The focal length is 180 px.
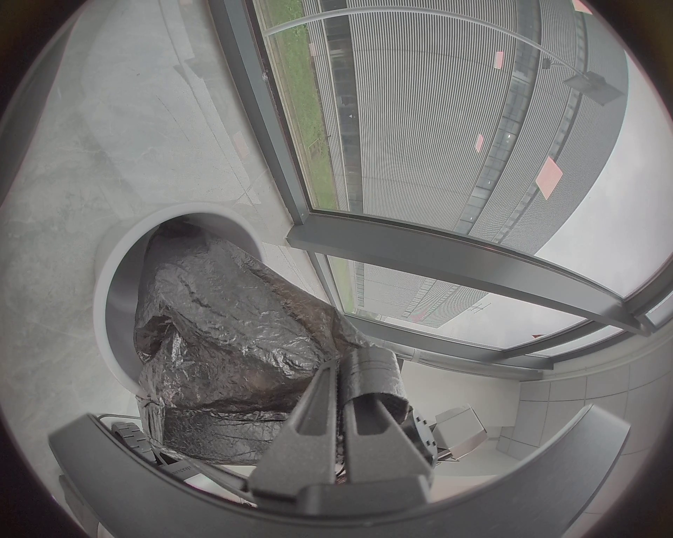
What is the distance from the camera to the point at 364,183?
53.8cm

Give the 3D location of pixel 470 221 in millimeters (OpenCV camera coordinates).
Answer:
(437, -158, 501)

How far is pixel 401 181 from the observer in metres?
0.49

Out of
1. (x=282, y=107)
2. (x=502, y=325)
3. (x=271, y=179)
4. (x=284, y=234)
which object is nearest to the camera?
(x=282, y=107)

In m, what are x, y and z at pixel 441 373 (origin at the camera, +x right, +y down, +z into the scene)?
(1.393, 1.378, 2.015)

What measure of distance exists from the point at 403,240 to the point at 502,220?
0.34 metres

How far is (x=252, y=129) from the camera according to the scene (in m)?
0.38

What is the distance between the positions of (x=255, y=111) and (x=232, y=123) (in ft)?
0.21

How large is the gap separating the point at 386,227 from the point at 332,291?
2.541 ft

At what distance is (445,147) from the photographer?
1.160 feet

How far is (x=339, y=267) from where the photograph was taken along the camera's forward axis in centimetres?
108.8

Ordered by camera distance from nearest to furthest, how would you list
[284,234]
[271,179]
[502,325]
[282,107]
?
[282,107]
[271,179]
[284,234]
[502,325]

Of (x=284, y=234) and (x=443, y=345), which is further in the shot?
(x=443, y=345)

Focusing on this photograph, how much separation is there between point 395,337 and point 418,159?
1715 millimetres

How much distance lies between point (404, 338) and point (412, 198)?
159.7cm

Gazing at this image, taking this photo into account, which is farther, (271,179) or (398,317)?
(398,317)

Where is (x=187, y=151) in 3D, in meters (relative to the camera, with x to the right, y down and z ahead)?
(-0.295, -0.235, 0.255)

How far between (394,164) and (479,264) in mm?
422

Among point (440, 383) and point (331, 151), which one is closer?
point (331, 151)

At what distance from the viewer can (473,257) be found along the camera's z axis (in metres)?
0.53

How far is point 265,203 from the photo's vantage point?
527 millimetres

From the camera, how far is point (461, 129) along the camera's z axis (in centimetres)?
29.9

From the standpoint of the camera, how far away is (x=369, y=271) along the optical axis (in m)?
1.00
